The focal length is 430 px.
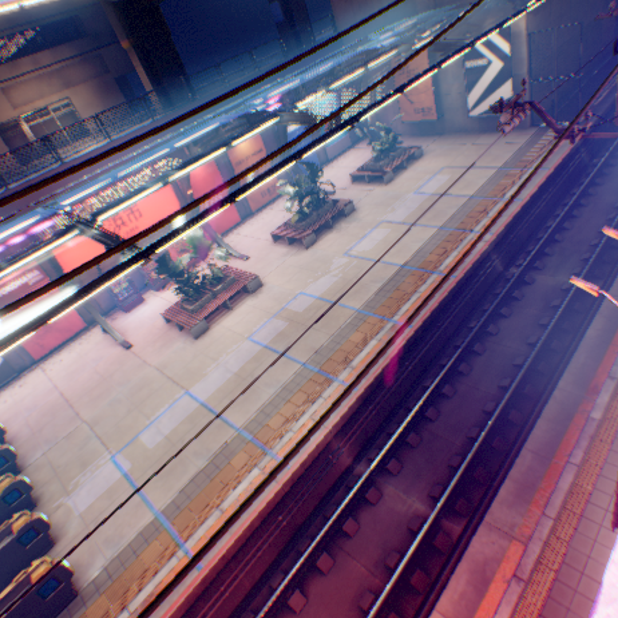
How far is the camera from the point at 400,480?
1167 centimetres

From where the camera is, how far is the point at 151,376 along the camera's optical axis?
16.9 m

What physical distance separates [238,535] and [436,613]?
15.8 feet

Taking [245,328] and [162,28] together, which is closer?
[245,328]

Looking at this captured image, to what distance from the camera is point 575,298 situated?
14629mm

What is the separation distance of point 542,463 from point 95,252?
65.9 ft

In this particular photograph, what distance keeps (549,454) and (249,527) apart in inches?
288

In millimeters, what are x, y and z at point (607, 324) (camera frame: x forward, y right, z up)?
(11874, 8403, -416)

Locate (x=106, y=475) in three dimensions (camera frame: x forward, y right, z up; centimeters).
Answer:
(1358, -626, -513)

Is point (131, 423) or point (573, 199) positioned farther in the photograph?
point (573, 199)

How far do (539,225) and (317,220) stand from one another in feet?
34.1

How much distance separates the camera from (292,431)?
12.6 metres

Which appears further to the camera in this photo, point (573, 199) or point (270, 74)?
point (573, 199)

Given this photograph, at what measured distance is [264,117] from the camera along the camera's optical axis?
14.4 m

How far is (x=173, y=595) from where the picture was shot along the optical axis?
10037 millimetres

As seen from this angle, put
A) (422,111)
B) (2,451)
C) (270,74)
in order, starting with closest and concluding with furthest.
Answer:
(270,74)
(2,451)
(422,111)

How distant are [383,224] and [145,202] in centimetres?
1209

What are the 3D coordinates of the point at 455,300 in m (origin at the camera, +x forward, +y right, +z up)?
(15.66, 5.41, 0.34)

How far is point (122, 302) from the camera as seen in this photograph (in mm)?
21565

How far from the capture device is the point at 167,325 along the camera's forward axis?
771 inches

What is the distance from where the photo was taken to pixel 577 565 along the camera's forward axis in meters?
7.98

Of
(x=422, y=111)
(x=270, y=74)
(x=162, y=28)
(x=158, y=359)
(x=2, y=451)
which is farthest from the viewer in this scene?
(x=162, y=28)

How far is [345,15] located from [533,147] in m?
15.1
